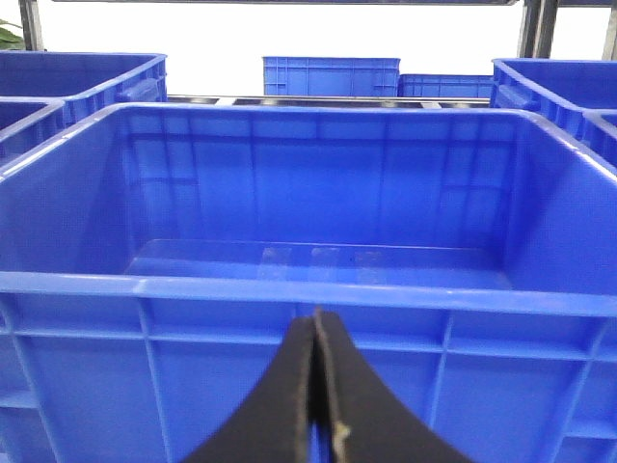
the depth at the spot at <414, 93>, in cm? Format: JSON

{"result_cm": 183.6}

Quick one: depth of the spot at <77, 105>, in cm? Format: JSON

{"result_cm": 52.0}

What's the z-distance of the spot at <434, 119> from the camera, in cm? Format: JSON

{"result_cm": 47.8}

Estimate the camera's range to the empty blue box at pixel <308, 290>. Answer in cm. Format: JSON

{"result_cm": 21.4}

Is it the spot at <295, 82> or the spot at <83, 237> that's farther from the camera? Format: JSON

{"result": "spot at <295, 82>"}

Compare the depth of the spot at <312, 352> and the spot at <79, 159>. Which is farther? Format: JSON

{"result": "spot at <79, 159>"}

